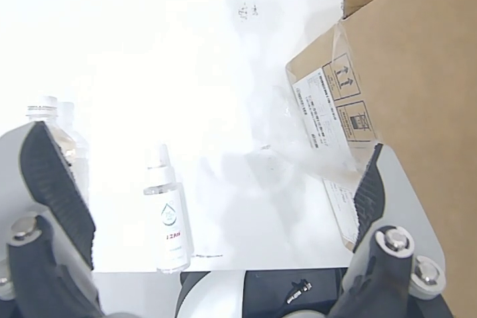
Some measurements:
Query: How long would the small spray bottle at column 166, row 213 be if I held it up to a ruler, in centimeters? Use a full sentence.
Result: Taking its longest dimension, the small spray bottle at column 166, row 213 measures about 13.3 centimeters.
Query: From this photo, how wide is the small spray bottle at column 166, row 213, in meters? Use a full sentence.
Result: The real-world width of the small spray bottle at column 166, row 213 is close to 0.041 meters.
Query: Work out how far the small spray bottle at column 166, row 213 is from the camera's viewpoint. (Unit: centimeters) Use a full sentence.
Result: The distance from the camera to the small spray bottle at column 166, row 213 is 33.6 centimeters.
